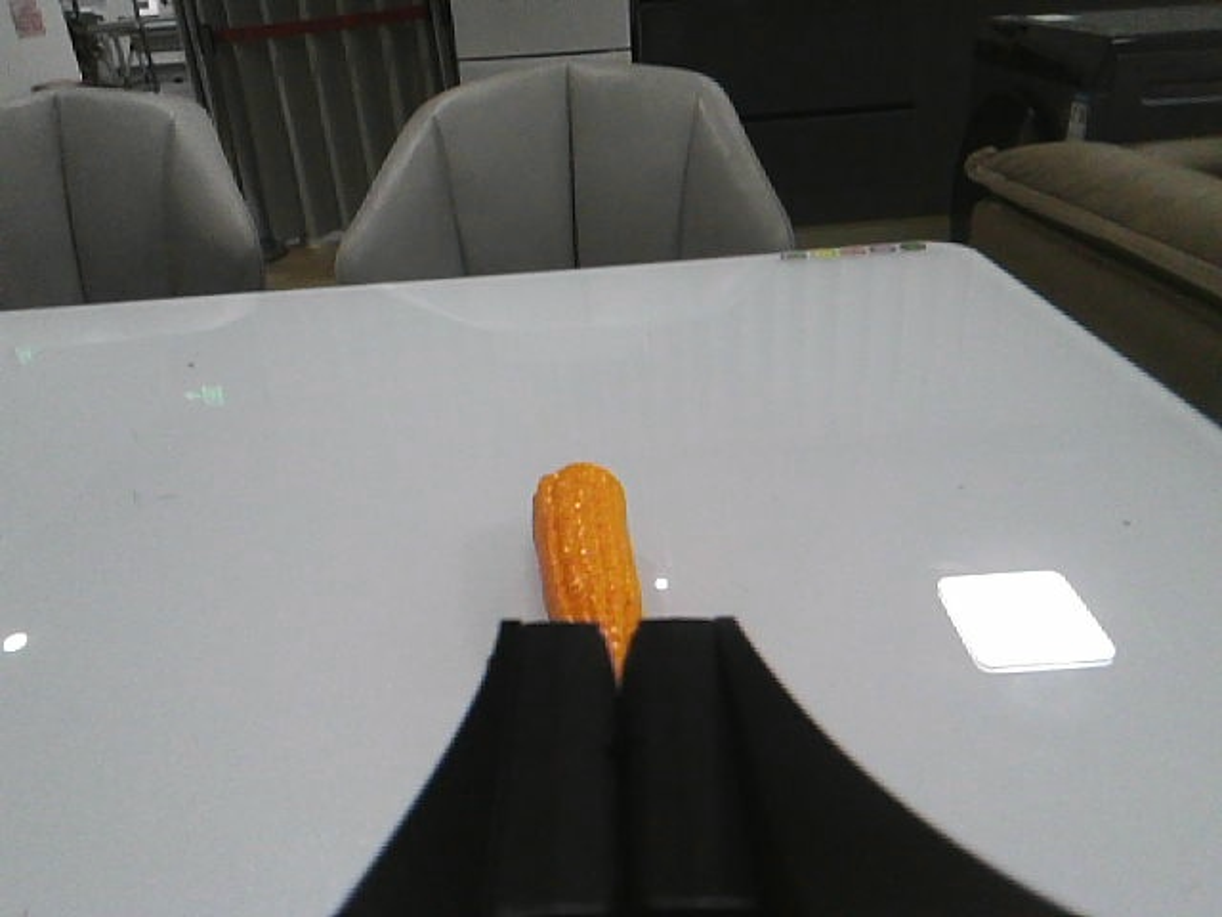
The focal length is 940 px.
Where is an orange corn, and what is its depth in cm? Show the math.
Pixel: (583, 545)
Edge pixels: (543, 578), (633, 563)
Apparent size = √((633 - 543)² + (578 - 563)²) = 91 px
Real size ≈ 3.9 cm
Distance from the camera = focal length × real size / apparent size = 940 × 3.9 / 91 = 40.3 cm
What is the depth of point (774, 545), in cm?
46.6
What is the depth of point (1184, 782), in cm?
32.3
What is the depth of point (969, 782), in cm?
32.8
